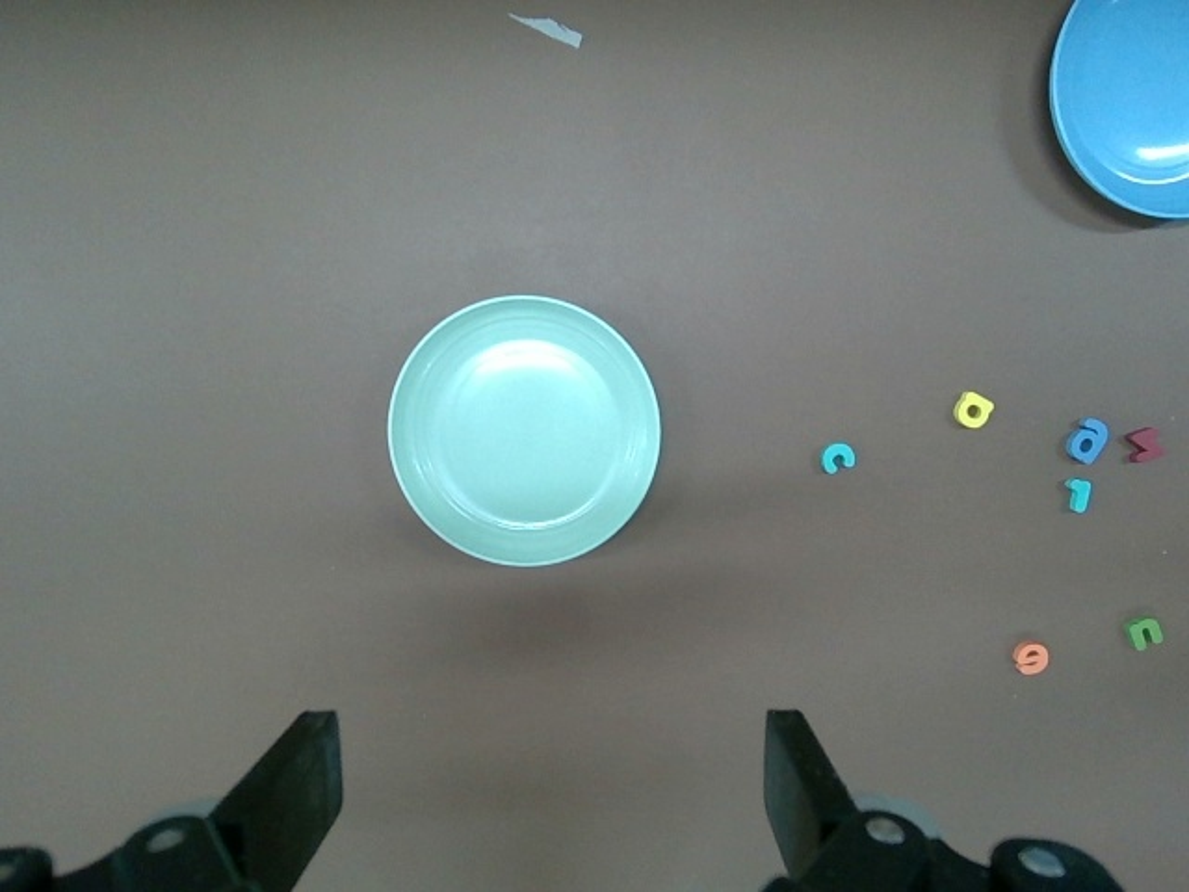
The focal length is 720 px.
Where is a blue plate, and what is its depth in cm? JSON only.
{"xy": [1124, 93], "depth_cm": 52.7}
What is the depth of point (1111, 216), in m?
0.541
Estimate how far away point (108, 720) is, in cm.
56.8
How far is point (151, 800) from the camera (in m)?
0.577
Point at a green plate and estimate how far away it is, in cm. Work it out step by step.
Pixel: (524, 432)
Endpoints: (387, 431), (660, 431)
Apparent span = 660 − 387 = 273 px
Actual span ≈ 19.8 cm
Depth = focal length × actual span / apparent span = 720 × 19.8 / 273 = 52.2 cm
